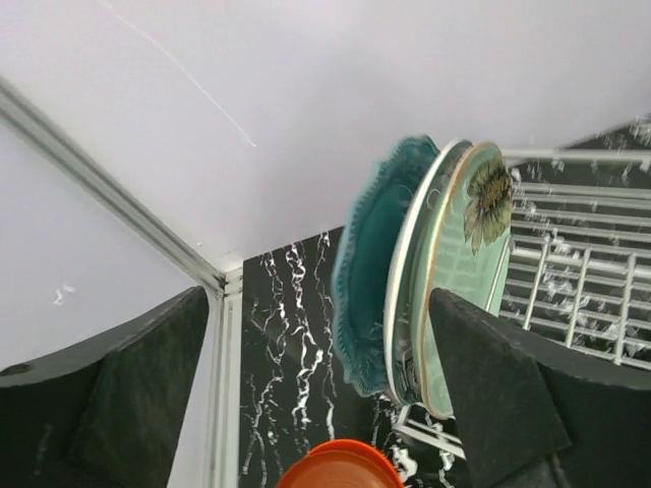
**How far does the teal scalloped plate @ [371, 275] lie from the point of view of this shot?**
approximately 0.278 m

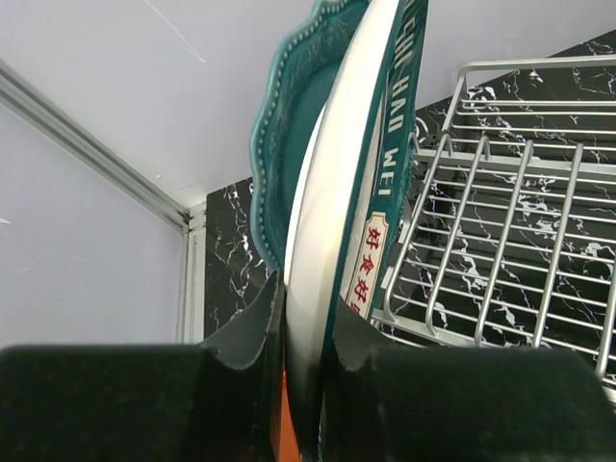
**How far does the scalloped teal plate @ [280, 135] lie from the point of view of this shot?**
approximately 0.184 m

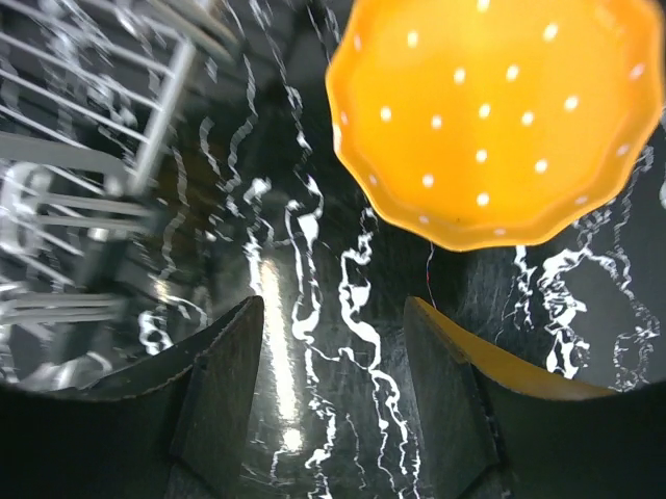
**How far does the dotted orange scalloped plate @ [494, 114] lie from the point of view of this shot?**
approximately 0.260 m

